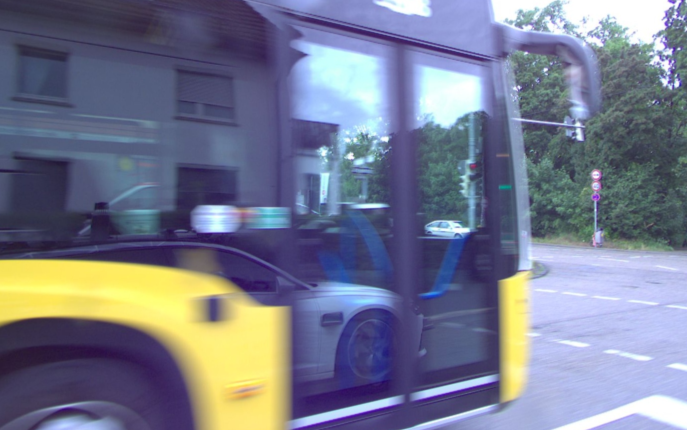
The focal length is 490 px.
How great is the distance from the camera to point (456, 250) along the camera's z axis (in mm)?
2845

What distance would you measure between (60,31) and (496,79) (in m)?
2.38

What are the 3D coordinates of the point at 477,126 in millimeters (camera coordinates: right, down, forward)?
(842, -535, 3088)

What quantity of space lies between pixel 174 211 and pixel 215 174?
24 cm

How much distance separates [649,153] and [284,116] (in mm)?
37349

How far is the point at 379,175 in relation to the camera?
2.53 meters

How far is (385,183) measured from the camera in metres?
2.54

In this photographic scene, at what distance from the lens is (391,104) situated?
2.58 metres

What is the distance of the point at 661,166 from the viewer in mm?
34180

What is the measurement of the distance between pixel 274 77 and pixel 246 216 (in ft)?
8.44

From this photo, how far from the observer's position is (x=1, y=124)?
1659 mm

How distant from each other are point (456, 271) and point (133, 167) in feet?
9.77

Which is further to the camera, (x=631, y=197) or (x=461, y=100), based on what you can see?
(x=631, y=197)

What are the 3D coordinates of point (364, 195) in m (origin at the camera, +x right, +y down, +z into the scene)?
(0.10, -0.10, 2.47)

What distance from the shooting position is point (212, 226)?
80.6 inches

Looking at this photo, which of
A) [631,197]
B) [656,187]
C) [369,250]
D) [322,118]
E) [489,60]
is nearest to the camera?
[369,250]

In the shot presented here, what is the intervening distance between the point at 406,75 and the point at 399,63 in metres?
0.25

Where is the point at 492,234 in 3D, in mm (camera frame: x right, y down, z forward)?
(912, 117, 3029)

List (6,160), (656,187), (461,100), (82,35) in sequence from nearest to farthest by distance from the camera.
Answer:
(6,160), (82,35), (461,100), (656,187)

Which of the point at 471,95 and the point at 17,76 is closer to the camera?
the point at 17,76

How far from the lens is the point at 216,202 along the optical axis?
81.5 inches

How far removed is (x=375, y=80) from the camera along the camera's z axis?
2.55 meters

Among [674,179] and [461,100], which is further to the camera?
[674,179]
